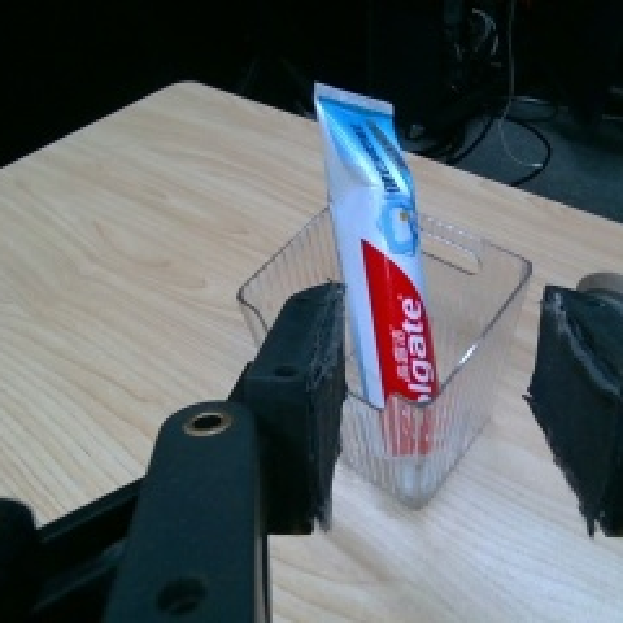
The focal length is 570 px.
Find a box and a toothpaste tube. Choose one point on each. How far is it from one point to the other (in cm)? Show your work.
Box: at (476, 273), depth ≈ 28.0 cm
Toothpaste tube: at (372, 201), depth ≈ 26.4 cm
Difference across the image ≈ 6.0 cm
Depth difference = 28.0 - 26.4 = 1.6 cm
Total distance = sqrt(difference across the image^2 + depth difference^2) = sqrt(6.0^2 + 1.6^2) = 6.2 cm
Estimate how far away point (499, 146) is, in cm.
174.1
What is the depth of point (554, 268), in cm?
42.2
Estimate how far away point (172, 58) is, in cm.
123.5
